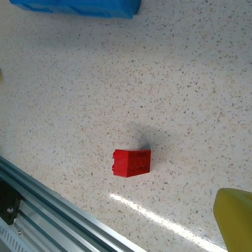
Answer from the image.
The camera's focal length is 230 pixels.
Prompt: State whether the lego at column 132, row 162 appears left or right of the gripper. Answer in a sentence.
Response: I'd say right.

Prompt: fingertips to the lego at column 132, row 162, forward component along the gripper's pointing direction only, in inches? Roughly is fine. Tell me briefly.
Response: Around 6 inches forward.

